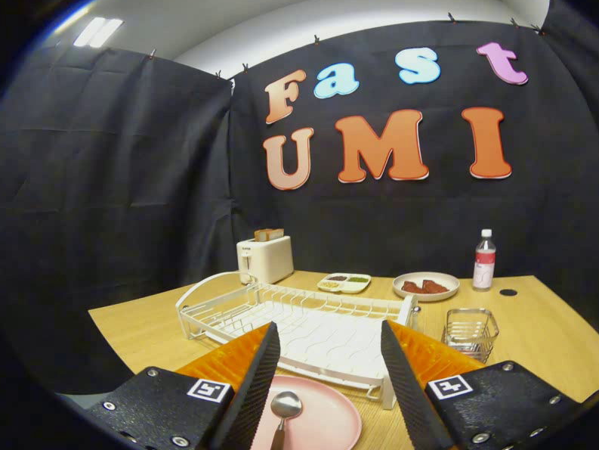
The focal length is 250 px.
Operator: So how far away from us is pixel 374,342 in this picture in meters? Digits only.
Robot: 0.378
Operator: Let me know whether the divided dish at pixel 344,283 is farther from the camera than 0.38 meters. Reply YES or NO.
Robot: YES
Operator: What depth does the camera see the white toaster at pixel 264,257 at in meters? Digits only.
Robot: 0.755
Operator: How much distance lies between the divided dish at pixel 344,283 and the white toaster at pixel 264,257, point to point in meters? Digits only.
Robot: 0.261
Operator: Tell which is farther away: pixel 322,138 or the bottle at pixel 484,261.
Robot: pixel 322,138
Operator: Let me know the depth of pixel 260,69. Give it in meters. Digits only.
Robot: 1.212
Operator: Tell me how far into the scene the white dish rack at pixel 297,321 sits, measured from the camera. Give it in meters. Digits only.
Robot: 0.494
